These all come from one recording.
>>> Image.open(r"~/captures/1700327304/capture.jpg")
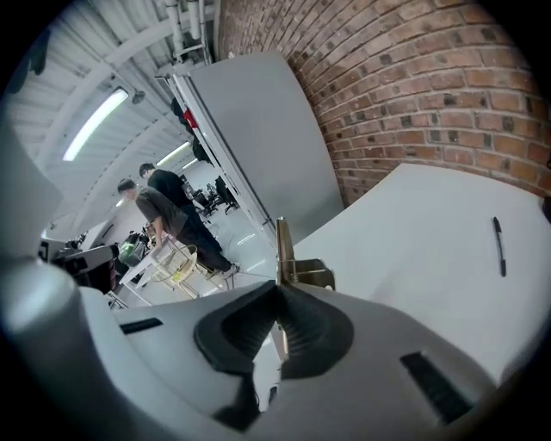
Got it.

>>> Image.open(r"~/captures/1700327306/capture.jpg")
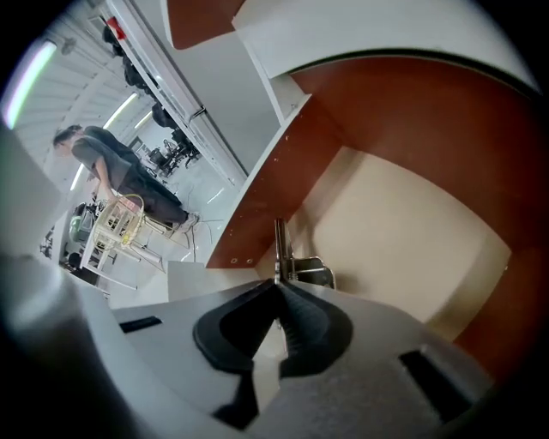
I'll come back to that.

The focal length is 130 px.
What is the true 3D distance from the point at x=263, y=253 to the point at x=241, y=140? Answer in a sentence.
The point at x=263, y=253 and the point at x=241, y=140 sit about 43.9 centimetres from each other.
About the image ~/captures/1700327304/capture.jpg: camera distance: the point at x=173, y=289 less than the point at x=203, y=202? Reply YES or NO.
YES.
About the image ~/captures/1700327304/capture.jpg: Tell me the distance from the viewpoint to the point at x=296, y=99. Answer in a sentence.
The distance from the camera to the point at x=296, y=99 is 52.7 centimetres.
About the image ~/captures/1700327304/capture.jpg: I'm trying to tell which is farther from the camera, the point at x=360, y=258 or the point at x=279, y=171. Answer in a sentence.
Out of the point at x=360, y=258 and the point at x=279, y=171, the one further from the camera is the point at x=279, y=171.
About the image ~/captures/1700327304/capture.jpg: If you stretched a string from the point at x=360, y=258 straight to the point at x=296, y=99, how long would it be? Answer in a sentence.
The 3D distance between the point at x=360, y=258 and the point at x=296, y=99 comes to 74.4 centimetres.
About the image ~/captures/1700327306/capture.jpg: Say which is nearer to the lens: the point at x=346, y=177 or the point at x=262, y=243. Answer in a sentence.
Out of the point at x=346, y=177 and the point at x=262, y=243, closest to the camera is the point at x=346, y=177.
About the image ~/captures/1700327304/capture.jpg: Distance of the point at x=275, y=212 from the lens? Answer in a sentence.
In camera coordinates, the point at x=275, y=212 has a depth of 67.2 centimetres.
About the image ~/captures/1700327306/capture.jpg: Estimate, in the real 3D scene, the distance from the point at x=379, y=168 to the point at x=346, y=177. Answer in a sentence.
The straight-line distance between the point at x=379, y=168 and the point at x=346, y=177 is 4.8 centimetres.
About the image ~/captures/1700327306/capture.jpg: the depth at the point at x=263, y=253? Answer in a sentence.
From where the picture was taken, the point at x=263, y=253 is about 22.9 centimetres away.
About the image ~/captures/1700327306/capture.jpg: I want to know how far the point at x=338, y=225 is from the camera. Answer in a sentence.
The z-distance from the camera to the point at x=338, y=225 is 16.0 centimetres.
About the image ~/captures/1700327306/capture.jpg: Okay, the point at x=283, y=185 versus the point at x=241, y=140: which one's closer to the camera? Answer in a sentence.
Depth-wise, of the point at x=283, y=185 and the point at x=241, y=140, the nearer is the point at x=283, y=185.
